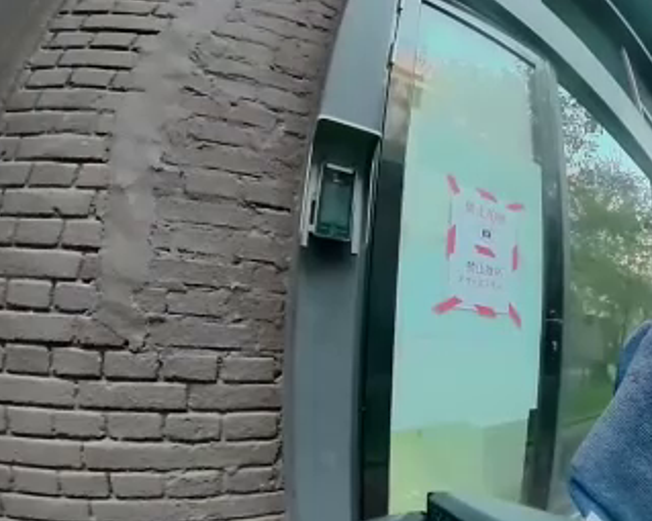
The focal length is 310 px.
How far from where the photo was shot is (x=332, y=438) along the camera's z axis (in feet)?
1.864

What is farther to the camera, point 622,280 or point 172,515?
point 622,280

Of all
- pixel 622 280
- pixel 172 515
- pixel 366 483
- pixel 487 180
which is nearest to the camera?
pixel 172 515

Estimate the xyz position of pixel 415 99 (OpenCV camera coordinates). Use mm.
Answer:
(276, -571, 1036)

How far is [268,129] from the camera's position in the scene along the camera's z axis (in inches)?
31.56

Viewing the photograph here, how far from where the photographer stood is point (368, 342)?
0.813 m

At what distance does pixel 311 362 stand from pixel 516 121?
1.275m

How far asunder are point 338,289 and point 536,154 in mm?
1124

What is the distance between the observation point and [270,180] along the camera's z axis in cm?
77.7

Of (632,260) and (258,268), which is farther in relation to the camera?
(632,260)

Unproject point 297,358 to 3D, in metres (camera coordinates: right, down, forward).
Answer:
(-0.060, 0.185, 0.589)

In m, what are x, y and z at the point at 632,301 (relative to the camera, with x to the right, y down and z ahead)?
(1.834, 0.136, 1.285)

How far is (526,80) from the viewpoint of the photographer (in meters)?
1.250

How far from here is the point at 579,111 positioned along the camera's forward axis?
1.438 m

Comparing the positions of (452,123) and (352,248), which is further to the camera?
(452,123)

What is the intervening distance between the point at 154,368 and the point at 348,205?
0.521 meters

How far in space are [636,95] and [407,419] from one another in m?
3.306

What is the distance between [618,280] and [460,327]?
1265mm

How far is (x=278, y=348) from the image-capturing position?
69.6 cm

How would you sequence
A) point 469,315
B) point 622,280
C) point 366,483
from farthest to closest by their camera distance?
point 622,280, point 469,315, point 366,483

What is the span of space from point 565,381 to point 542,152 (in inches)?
39.79

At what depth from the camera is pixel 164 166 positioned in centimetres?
71.8

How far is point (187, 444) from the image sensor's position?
601mm
